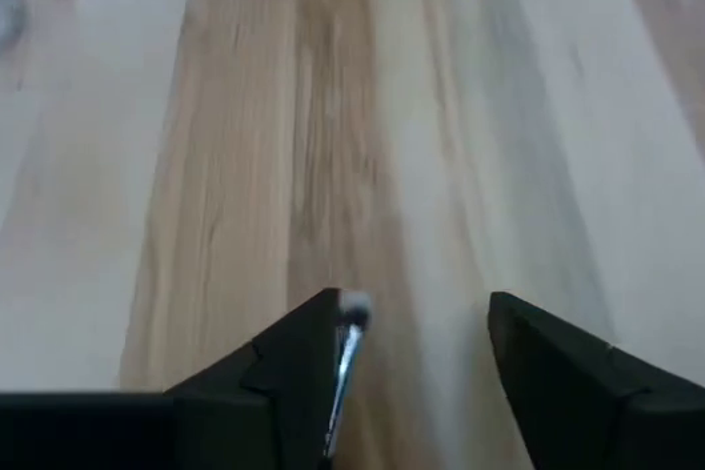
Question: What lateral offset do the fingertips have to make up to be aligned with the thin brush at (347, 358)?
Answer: Around 1.8 cm left.

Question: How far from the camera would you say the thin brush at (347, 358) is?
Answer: Roughly 11.1 cm from the viewpoint.

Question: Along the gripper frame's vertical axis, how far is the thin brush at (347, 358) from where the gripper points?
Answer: Nudge it 1.4 cm down.

